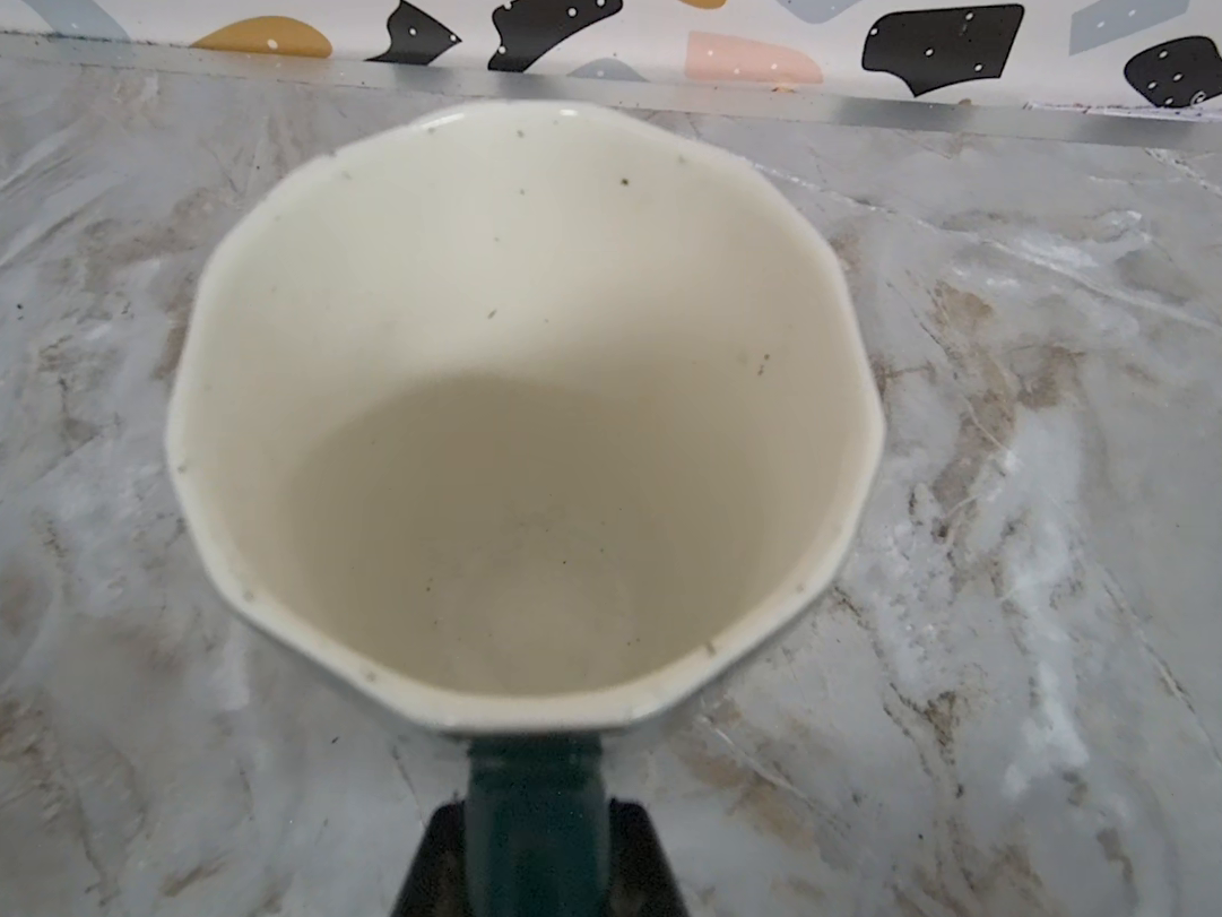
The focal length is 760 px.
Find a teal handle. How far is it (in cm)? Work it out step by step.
Pixel: (538, 813)
Opposite edges: (470, 903), (606, 899)
Size in pixels = sqrt((606 - 470)**2 + (903 - 899)**2) = 136 px
Physical size ~ 1.3 cm
Depth = focal length * physical size / size in pixels = 760 * 1.3 / 136 = 7.3 cm
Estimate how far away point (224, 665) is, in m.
0.183
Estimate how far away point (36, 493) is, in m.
0.198
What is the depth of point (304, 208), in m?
0.101
